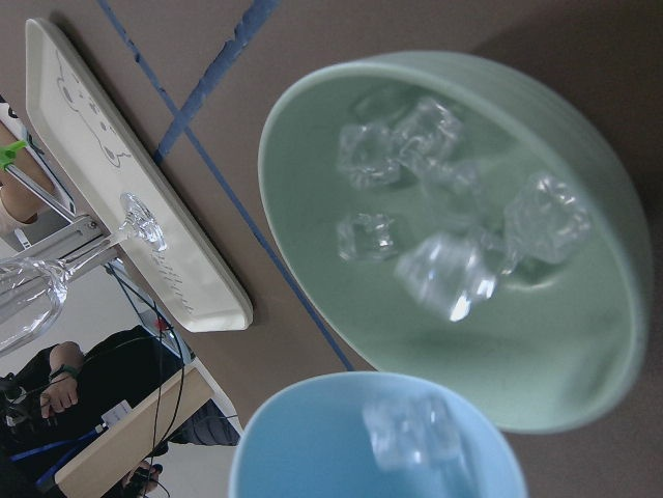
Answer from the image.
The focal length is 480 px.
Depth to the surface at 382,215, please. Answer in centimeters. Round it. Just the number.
21
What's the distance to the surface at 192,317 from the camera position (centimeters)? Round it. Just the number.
58
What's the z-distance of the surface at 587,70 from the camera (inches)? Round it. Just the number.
5
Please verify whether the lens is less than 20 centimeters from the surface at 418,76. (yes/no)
yes
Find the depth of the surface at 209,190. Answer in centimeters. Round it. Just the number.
36
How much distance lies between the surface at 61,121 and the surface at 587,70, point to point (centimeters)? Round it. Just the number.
52
